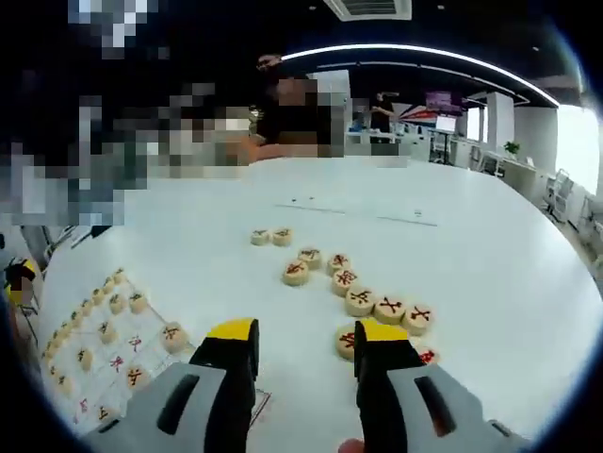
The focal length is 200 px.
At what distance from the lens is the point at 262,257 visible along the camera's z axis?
0.23 metres

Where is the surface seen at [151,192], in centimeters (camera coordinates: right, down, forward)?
(-69.8, -16.3, 69.1)

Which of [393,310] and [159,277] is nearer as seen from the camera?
[393,310]

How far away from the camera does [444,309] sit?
0.14m

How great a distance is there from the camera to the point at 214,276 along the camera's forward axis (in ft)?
0.68

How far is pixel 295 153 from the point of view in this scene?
2.937 ft

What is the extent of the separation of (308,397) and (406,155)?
115.70 inches

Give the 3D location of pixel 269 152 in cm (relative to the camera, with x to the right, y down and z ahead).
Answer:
(-16.1, -34.5, 85.0)

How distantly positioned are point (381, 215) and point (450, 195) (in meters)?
0.23

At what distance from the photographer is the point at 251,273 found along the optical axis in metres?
0.21

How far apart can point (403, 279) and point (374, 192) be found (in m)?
0.26

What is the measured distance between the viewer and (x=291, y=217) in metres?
0.32

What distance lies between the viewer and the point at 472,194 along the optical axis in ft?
1.20

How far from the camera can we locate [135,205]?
1.806ft

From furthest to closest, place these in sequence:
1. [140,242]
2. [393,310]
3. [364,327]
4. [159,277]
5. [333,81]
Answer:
[333,81], [140,242], [159,277], [393,310], [364,327]

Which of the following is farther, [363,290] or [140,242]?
[140,242]

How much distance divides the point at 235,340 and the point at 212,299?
125mm

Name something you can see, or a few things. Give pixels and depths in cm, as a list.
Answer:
- broad white table [452,274]: 17.1 cm
